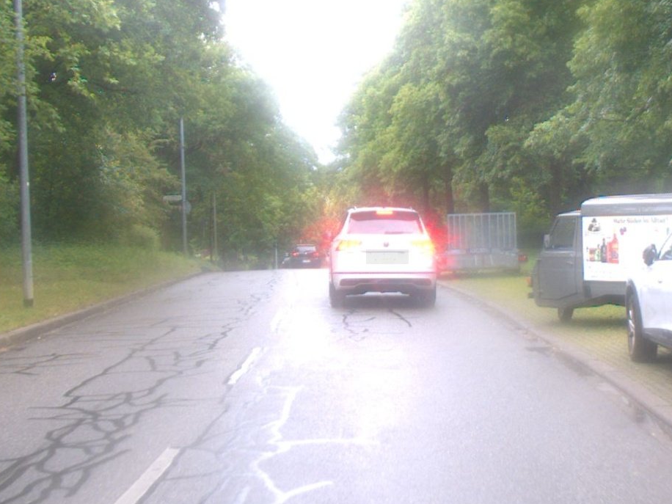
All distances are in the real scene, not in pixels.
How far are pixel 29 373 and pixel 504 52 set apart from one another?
29.7 meters

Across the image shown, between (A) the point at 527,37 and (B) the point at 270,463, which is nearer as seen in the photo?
(B) the point at 270,463

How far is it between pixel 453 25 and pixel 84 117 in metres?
14.1

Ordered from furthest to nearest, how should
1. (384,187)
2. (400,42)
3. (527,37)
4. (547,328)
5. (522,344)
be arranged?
1. (384,187)
2. (400,42)
3. (527,37)
4. (547,328)
5. (522,344)

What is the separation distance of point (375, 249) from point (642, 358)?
25.9 ft

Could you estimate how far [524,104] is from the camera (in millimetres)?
41505

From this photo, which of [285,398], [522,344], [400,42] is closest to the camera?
[285,398]

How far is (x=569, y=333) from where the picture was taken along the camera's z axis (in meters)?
14.9

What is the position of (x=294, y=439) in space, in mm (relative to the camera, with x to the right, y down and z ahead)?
(-275, 1224, 8222)

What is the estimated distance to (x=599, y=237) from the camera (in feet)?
50.4

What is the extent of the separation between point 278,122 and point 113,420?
191 feet

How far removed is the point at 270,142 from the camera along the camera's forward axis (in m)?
68.3

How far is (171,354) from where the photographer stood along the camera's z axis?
13.9m

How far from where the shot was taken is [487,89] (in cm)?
4152

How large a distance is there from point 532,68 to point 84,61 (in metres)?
16.2

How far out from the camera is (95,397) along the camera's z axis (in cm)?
1089

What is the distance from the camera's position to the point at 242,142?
6992 cm

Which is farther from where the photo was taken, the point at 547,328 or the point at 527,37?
the point at 527,37

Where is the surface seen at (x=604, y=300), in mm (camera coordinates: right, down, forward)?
(3637, 627, 15815)

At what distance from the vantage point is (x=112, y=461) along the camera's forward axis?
7885 mm

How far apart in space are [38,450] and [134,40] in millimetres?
27080

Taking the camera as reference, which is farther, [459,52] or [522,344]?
[459,52]

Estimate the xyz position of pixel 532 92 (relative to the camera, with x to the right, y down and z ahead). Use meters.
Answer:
(6.93, -5.35, 41.21)
